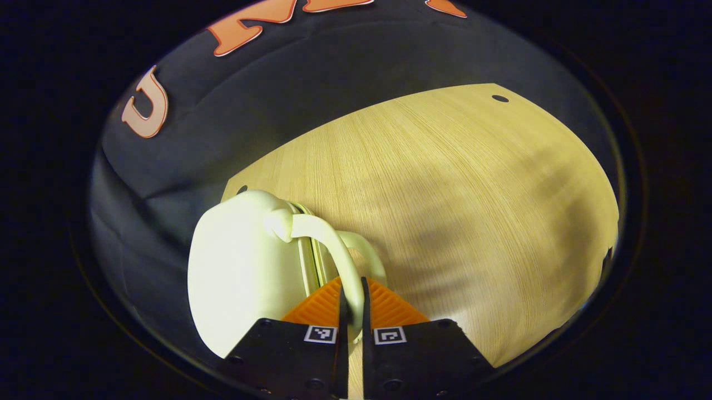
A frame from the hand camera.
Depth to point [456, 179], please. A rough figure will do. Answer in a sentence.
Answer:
In camera coordinates, point [456, 179] has a depth of 25 cm.
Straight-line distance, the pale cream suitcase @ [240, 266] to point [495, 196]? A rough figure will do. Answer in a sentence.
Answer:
As the crow flies, the pale cream suitcase @ [240, 266] to point [495, 196] is 34 cm.
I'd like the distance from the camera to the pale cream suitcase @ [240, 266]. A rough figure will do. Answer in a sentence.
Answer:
From the lens, the pale cream suitcase @ [240, 266] is about 14 cm away.
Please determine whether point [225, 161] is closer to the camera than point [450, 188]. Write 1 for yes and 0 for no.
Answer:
0
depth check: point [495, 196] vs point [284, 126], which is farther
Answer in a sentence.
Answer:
Comparing how far point [495, 196] and point [284, 126] are from the camera, the farther is point [284, 126].
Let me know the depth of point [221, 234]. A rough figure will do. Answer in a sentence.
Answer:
The distance from the camera to point [221, 234] comes out to 16 cm.
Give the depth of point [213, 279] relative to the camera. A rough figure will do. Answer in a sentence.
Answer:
The range from the camera to point [213, 279] is 14 cm.
